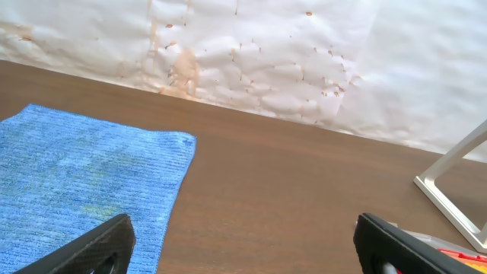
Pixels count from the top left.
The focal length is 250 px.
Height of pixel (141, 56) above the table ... 7.7 cm
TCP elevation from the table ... 17.0 cm
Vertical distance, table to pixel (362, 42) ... 21.5 cm
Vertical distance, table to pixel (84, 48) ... 6.5 cm
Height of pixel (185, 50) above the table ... 11.1 cm
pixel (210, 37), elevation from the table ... 15.1 cm
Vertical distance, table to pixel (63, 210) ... 0.0 cm
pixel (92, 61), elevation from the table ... 3.8 cm
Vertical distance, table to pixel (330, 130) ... 0.0 cm
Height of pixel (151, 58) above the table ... 7.7 cm
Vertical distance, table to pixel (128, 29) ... 12.8 cm
